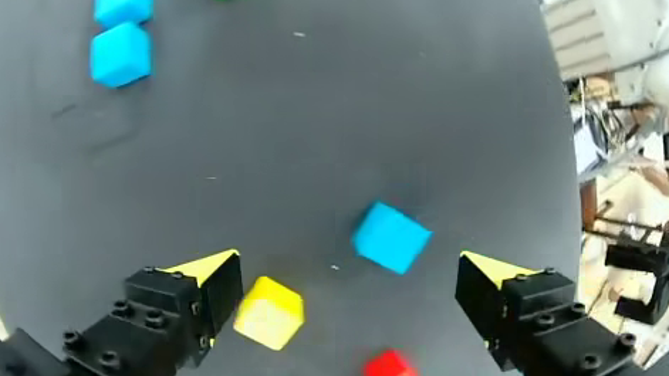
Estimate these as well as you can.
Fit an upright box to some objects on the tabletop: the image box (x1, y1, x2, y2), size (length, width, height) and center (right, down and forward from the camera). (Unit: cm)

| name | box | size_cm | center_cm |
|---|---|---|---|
| blue cube | [352, 201, 432, 274] | [3.3, 3.1, 3.1] | [3.2, 2.9, 17.6] |

